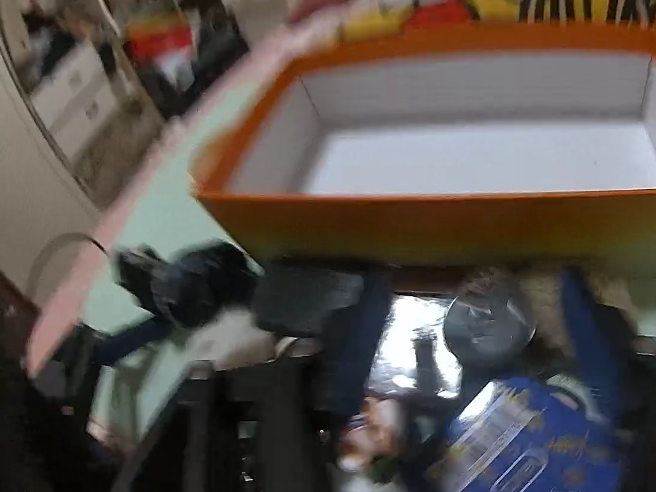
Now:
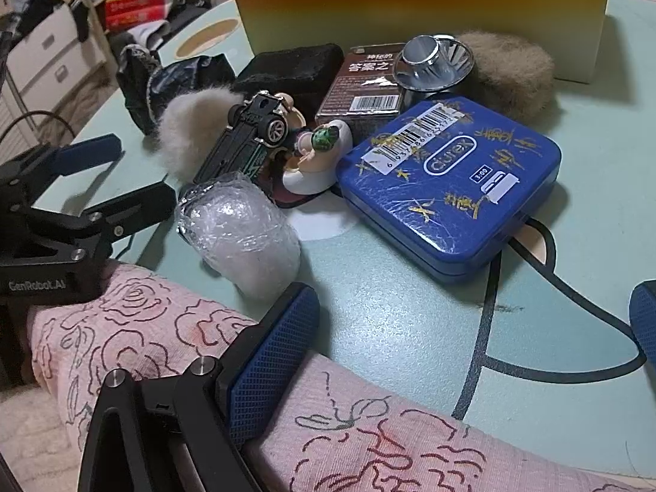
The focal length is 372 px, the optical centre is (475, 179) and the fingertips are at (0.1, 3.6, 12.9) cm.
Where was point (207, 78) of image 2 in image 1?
[223, 285]
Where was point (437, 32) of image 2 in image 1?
[488, 268]
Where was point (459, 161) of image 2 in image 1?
[528, 486]
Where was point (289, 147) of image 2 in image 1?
[343, 438]
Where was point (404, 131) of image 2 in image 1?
[469, 441]
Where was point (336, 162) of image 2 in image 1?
[397, 466]
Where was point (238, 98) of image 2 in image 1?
[268, 339]
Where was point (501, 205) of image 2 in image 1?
out of view
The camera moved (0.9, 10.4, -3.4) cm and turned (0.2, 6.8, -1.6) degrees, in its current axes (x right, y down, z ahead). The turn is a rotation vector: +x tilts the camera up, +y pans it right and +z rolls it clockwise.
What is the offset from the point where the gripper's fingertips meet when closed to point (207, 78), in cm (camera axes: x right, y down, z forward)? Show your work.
Same point in image 1: (223, 285)
Lens distortion: too large to triangulate
Depth by eye ≈ 16.3 cm
Right of the camera ≈ -15.1 cm
Down from the camera ≈ -5.7 cm
Offset = (right, down, depth) - fingertips = (-15.1, -5.7, 16.3) - (0.1, 3.6, 12.9) = (-15.2, -9.3, 3.4) cm
If I closed now, would that point be between the fingertips? no
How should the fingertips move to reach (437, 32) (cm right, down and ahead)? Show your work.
Same point in image 1: (488, 268)
Lens distortion: small
Without the rotation = (488, 268) rotated by (-0.2, -6.8, 1.6) degrees = (441, 269)
Disparity in y = 269 - 32 = 237 px
Pixels from centre = 269 - 179 = 90 px
Depth = (focal length × move down - pixels from centre × move ahead) / disparity = (372 × 10.4 - 90 × (-3.4)) / 237 = (3868.8 - (-306)) / 237 = 4174.8 / 237 = 17.6 cm
Right of the camera ≈ -2.0 cm
Down from the camera ≈ -7.4 cm
Offset = (right, down, depth) - fingertips = (-2.0, -7.4, 17.6) - (0.1, 3.6, 12.9) = (-2.1, -11.0, 4.7) cm
If I closed now, would that point be between the fingertips? no
